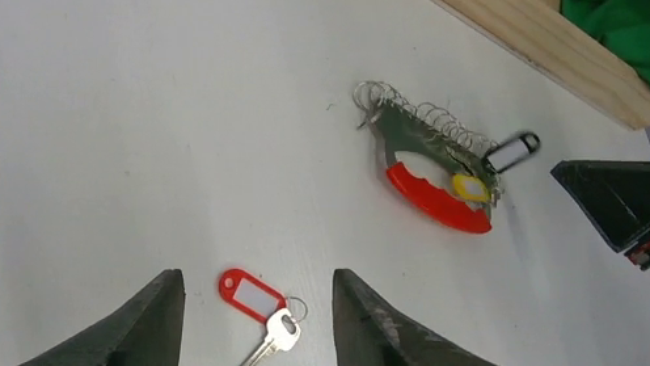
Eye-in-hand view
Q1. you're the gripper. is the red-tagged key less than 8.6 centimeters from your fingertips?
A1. Nope.

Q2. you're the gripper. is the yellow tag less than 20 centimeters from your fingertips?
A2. Nope.

